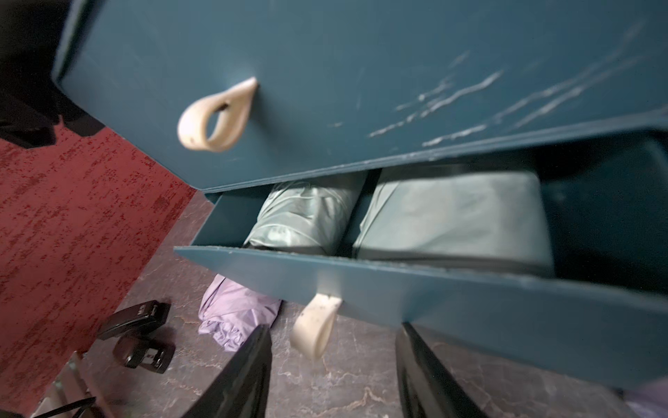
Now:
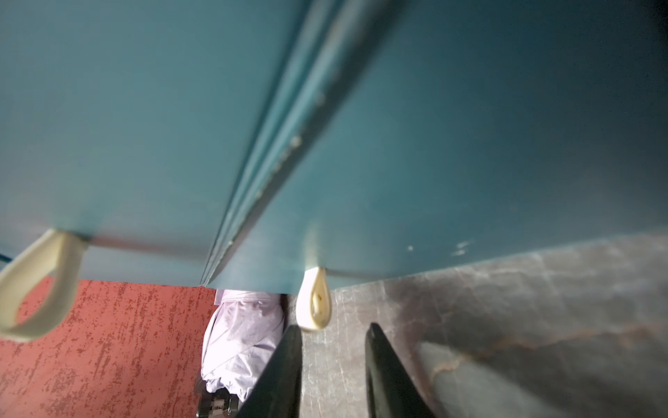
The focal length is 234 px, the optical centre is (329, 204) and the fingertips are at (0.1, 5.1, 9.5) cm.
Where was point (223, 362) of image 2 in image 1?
[237, 310]
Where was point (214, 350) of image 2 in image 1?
[228, 299]
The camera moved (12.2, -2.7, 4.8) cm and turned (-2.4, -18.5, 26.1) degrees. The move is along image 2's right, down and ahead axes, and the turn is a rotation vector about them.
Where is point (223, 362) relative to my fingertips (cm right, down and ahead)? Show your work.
Match in image 1: (237, 310)
Lens distortion: small
With the camera's turn undone = (237, 310) rotated by (2.4, 18.5, -26.1) degrees = (365, 306)
Shift in x = 365 − 223 = 142 px
Pixels from centre = 365 − 329 = 36 px
Depth = (focal length × move right − pixels from centre × move ahead) ÷ shift = (234 × 12.2 − 36 × 4.8) ÷ 142 = (2854.8 − 172.8) ÷ 142 = 2682 ÷ 142 = 18.9 cm
Right of the camera ≈ -8.6 cm
Down from the camera ≈ 11.9 cm
From the fingertips = (right, down, depth) − fingertips = (-8.6, 11.9, 18.9) − (0.1, 5.1, 9.5) = (-8.7, 6.8, 9.4) cm
Would the fingertips close on that exact spot? no
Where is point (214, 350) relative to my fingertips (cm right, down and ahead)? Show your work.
Match in image 1: (228, 299)
Lens distortion: small
With the camera's turn undone = (228, 299) rotated by (2.4, 18.5, -26.1) degrees = (353, 299)
Shift in x = 353 − 214 = 139 px
Pixels from centre = 353 − 329 = 24 px
Depth = (focal length × move right − pixels from centre × move ahead) ÷ shift = (234 × 12.2 − 24 × 4.8) ÷ 139 = (2854.8 − 115.2) ÷ 139 = 2739.6 ÷ 139 = 19.7 cm
Right of the camera ≈ -9.8 cm
Down from the camera ≈ 11.5 cm
From the fingertips = (right, down, depth) − fingertips = (-9.8, 11.5, 19.7) − (0.1, 5.1, 9.5) = (-9.9, 6.4, 10.2) cm
Would the fingertips close on that exact spot? no
